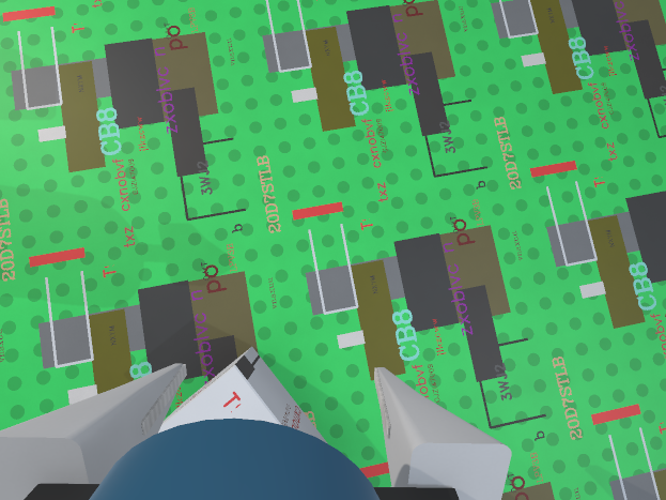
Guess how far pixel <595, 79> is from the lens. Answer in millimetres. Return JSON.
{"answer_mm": 246}
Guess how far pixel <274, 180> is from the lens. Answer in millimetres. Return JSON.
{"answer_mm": 228}
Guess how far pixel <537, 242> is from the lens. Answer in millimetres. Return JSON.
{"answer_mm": 233}
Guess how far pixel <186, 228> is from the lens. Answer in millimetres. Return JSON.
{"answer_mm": 222}
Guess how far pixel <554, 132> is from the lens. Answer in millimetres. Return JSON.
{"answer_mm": 241}
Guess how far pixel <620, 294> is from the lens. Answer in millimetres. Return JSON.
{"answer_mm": 232}
